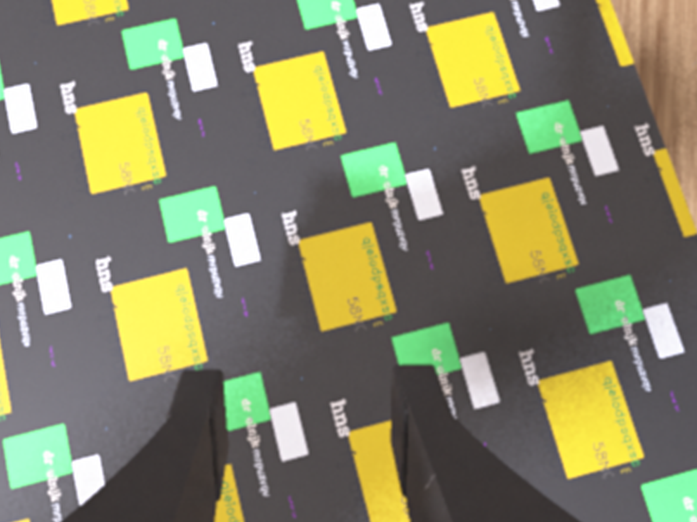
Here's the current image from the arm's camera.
Q: Taking 10 cm as the threshold, is the box at 336,230 beyond it from the camera?
A: yep
Q: Can you estimate how far the point at 535,325 is from the box at 336,230? Round it.
A: around 7 cm
Q: How much distance separates the camera from the point at 218,507? Round it.
A: around 18 cm
Q: Give me the range from the camera to the point at 189,4. Round it.
A: around 20 cm
Q: Find the depth of the point at 142,348. Round it.
A: around 19 cm
